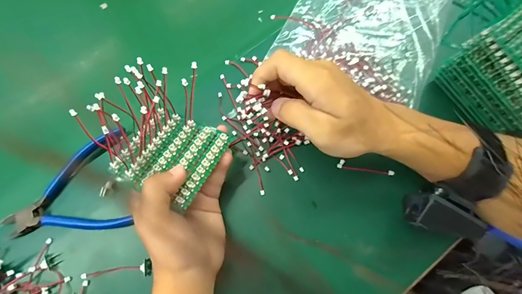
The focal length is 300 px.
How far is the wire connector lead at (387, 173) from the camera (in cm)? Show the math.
Edges: (337, 163), (394, 172)
Physical size ~ 6.0 cm
Size in the image = sqrt((394 - 337)**2 + (172 - 163)**2) = 58 px
Depth = focal length * physical size / size in the image = 300 * 6.0 / 58 = 31.0 cm
